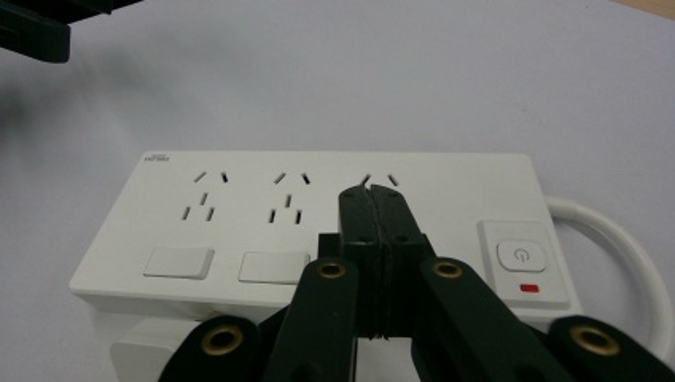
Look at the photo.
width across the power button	0.017 meters
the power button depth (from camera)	0.139 meters
